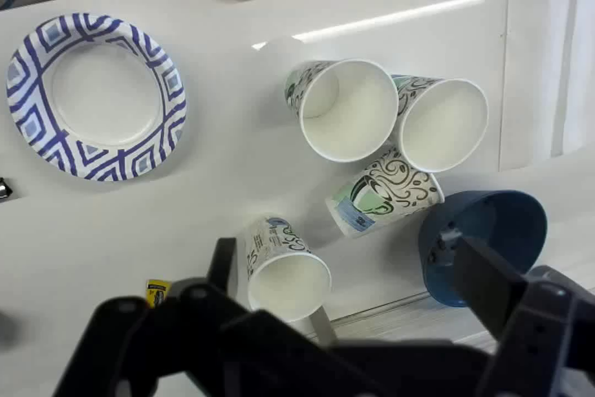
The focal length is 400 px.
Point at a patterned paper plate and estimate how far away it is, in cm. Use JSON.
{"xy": [96, 94], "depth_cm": 39.3}
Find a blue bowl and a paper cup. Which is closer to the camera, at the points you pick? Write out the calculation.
Blue bowl: at (497, 215), depth ≈ 57.3 cm
Paper cup: at (289, 277), depth ≈ 48.3 cm
Comparison: 48.3 < 57.3
Answer: paper cup
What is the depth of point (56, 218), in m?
0.441
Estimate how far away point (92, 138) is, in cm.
40.8
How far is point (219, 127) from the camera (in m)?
0.436
